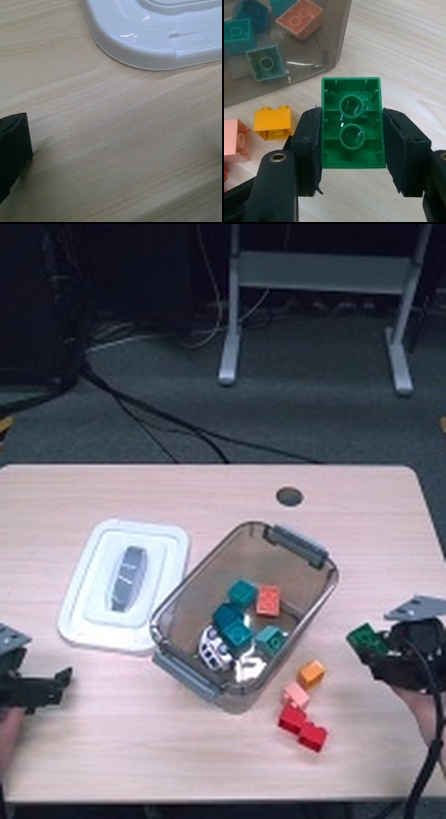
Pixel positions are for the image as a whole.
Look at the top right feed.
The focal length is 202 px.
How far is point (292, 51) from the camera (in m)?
0.172
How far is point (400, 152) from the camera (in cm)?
7.5
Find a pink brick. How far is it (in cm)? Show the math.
Pixel: (231, 139)
Edge pixels: (229, 119), (229, 163)
Size in pixels = 163 - 119 = 44 px
True size ≈ 3.9 cm
Distance = focal length * true size / size in pixels = 202 * 3.9 / 44 = 17.9 cm
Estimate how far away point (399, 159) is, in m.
0.076
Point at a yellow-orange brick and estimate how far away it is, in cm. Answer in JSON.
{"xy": [274, 122], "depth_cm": 17.1}
